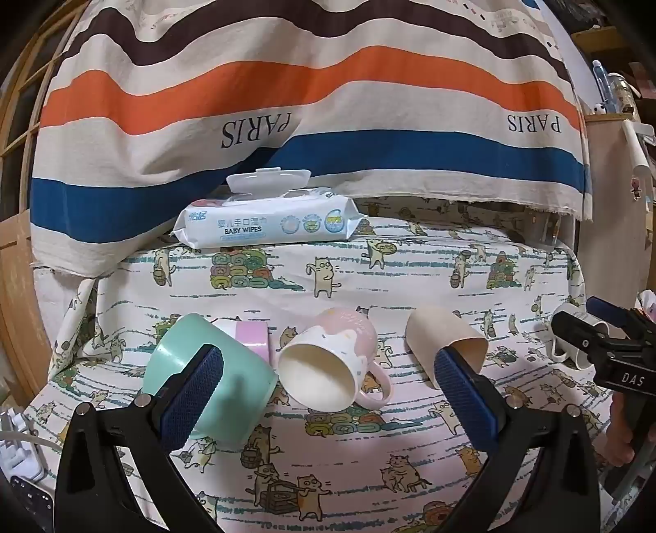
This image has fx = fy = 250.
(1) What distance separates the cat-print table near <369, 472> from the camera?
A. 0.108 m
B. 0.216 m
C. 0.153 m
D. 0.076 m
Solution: C. 0.153 m
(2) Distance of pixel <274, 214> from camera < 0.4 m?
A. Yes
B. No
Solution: A. Yes
